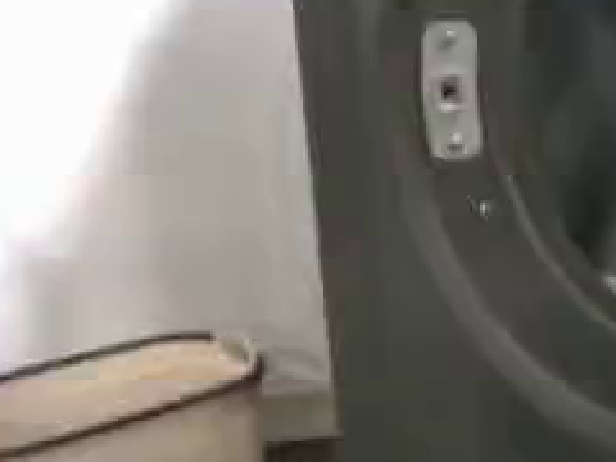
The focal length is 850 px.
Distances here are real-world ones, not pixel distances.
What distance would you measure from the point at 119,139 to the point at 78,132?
61 millimetres

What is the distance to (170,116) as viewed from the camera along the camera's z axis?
1423mm

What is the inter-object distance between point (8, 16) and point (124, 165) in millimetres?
269

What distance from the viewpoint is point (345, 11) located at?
0.540 meters

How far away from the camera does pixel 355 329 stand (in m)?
0.572

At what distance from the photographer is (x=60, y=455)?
3.110 ft

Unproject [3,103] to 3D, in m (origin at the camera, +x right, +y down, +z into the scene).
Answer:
(-0.452, -0.191, 1.422)

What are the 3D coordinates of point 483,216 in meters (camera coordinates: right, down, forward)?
(0.113, -0.009, 0.534)

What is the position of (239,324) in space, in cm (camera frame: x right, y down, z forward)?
(-10.6, 15.9, 146.3)

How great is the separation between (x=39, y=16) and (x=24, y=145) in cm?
19.6

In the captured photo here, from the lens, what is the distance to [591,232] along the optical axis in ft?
1.833

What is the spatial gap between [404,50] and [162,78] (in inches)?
36.90

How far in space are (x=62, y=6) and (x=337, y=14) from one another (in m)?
0.958

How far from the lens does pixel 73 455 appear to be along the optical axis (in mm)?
955

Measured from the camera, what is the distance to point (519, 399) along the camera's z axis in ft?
1.815

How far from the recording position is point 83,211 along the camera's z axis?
4.737 ft

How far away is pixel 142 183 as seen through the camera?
56.59 inches
